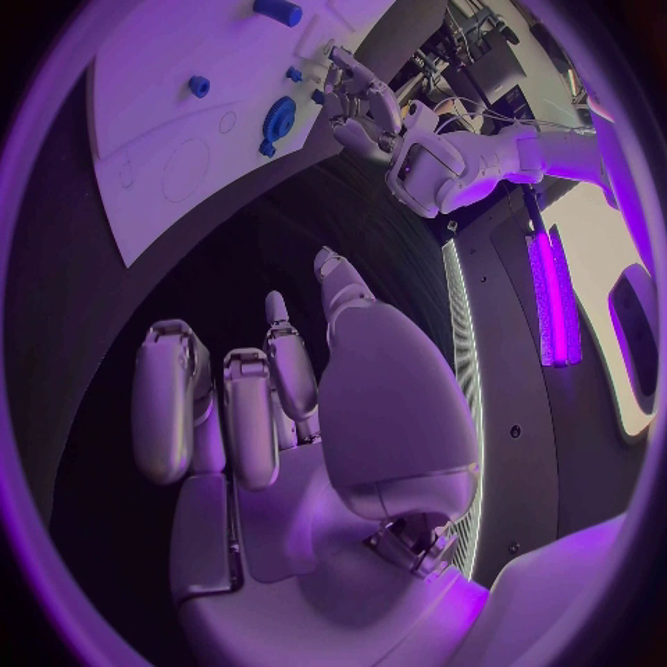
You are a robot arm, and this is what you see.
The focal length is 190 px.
- Estimate the distance from the camera to the point at (193, 216). In centimetres, please. Digits only.
= 21.4
- Estimate the distance from the camera to the point at (218, 184). In centimetres, please. Digits only.
= 20.4
- Estimate the distance from the camera to the point at (491, 310). In centimetres, please. Digits only.
= 128.5
- Estimate the distance from the camera to the point at (220, 204). In centimetres, please. Digits only.
= 25.8
- Estimate the distance from the camera to the point at (438, 228). In centimetres, please. Digits only.
= 249.3
- Estimate the distance from the camera to the point at (478, 241). In centimetres, please. Digits only.
= 176.7
- So how far away from us is the point at (242, 199) in this picture in centimetres? Digits only.
= 31.2
